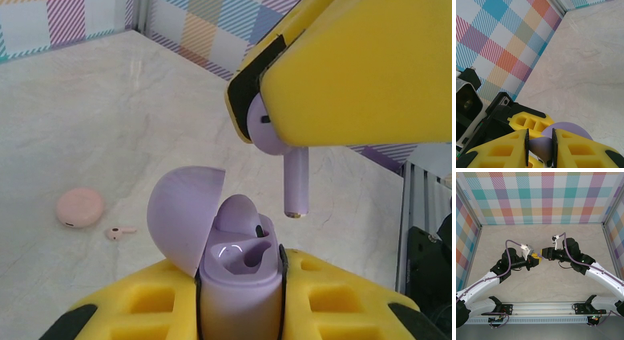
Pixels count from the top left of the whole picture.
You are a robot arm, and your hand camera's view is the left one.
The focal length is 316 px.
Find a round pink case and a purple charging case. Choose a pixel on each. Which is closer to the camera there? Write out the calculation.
Round pink case: pixel (79, 207), depth: about 35.2 cm
Purple charging case: pixel (235, 284), depth: about 6.6 cm
Depths: 6.6 < 35.2
Closer to the camera: purple charging case
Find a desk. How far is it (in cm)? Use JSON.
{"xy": [107, 118], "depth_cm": 50.4}
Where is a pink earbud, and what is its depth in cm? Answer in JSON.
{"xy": [121, 232], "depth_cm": 35.4}
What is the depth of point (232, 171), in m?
0.500
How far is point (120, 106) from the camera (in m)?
0.537
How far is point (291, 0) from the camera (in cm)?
65.2
